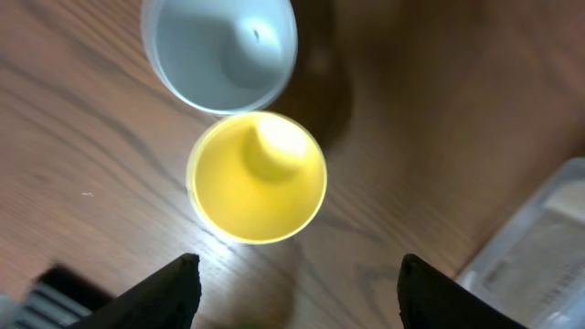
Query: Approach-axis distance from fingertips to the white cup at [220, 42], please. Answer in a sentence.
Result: Along the gripper's pointing direction, the white cup at [220, 42] lies ahead of the fingertips by 17.1 cm.
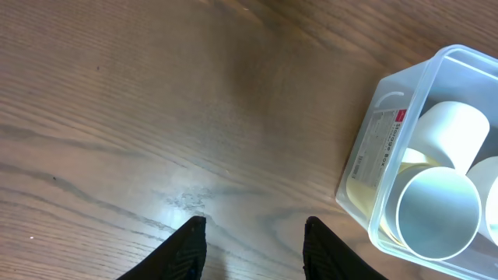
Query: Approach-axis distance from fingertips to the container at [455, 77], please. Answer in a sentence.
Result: Along the gripper's pointing direction, the container at [455, 77] lies ahead of the fingertips by 16.7 cm.
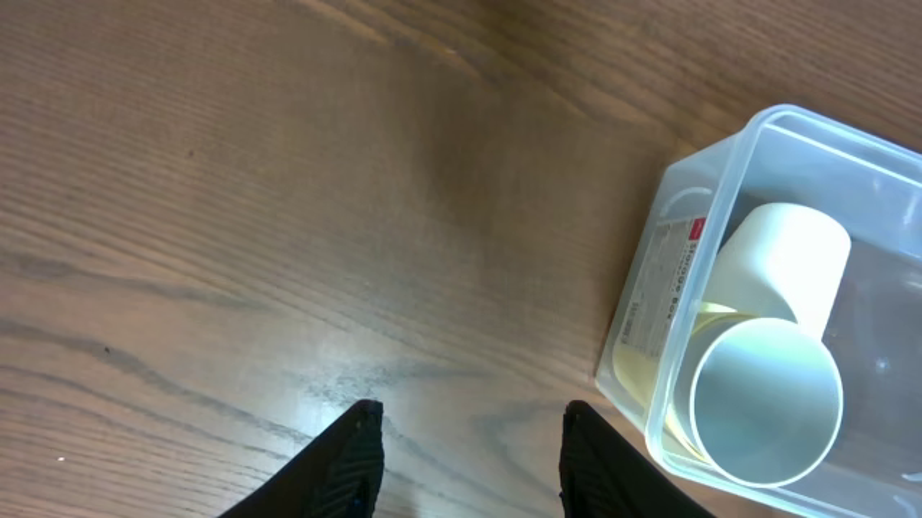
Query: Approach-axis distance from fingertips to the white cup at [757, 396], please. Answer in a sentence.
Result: Along the gripper's pointing direction, the white cup at [757, 396] lies ahead of the fingertips by 10.3 cm.
